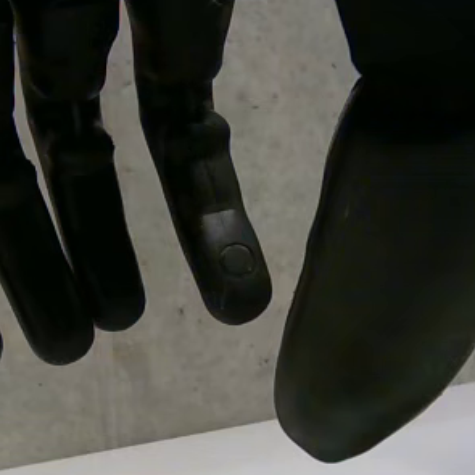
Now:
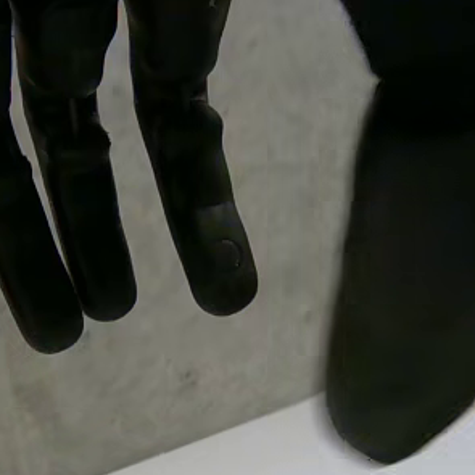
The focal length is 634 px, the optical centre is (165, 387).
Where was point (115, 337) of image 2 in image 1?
[208, 314]
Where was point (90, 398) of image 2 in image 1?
[178, 365]
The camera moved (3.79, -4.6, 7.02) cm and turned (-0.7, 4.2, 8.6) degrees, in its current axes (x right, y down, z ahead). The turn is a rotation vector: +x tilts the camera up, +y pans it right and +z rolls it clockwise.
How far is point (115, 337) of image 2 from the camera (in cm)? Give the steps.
Same point in image 1: (208, 314)
Lens distortion: small
Corrected for the turn = (208, 314) rotated by (0.7, -4.2, -8.6) degrees = (150, 304)
Shift in x = 150 − 115 = 35 px
Pixels from centre = 150 − 165 = -15 px
Depth = (focal length × move right − pixels from centre × move ahead) / shift = (634 × 3.79 − (-15) × 7.02) / 35 = (2402.86 − (-105.3)) / 35 = 2508.16 / 35 = 71.7 cm
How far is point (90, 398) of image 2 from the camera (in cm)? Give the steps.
Same point in image 1: (178, 365)
Lens distortion: small
Corrected for the turn = (178, 365) rotated by (0.7, -4.2, -8.6) degrees = (128, 359)
Shift in y = 359 − 398 = -39 px
Pixels from centre = 359 − 387 = -28 px
Depth = (focal length × move down − pixels from centre × move ahead) / shift = (634 × (-4.6) − (-28) × 7.02) / (-39) = (-2916.4 − (-196.56)) / (-39) = -2719.84 / (-39) = 69.7 cm
